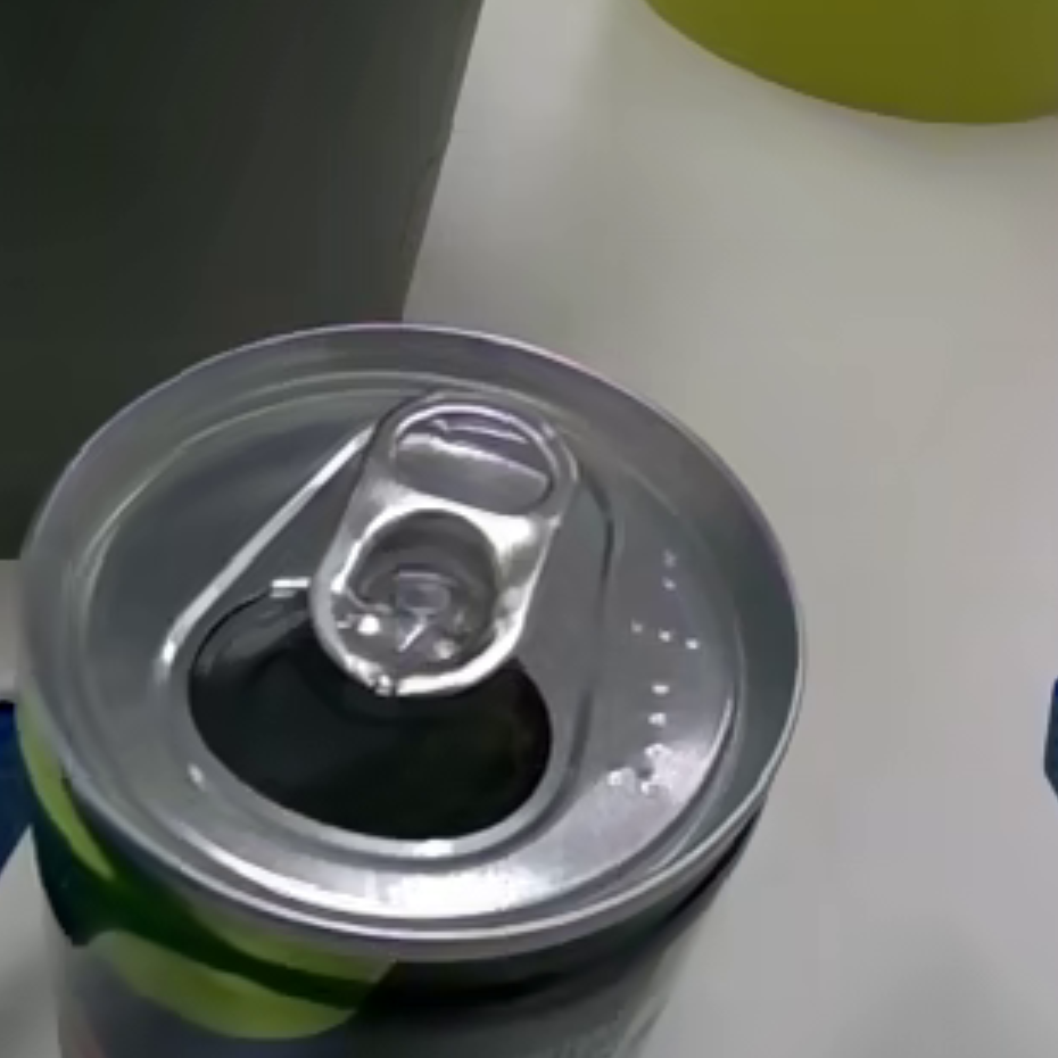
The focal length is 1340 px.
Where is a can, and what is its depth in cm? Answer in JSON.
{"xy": [377, 786], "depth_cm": 8.3}
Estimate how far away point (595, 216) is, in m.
0.32
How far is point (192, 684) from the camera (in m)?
0.09
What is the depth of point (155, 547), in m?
0.09
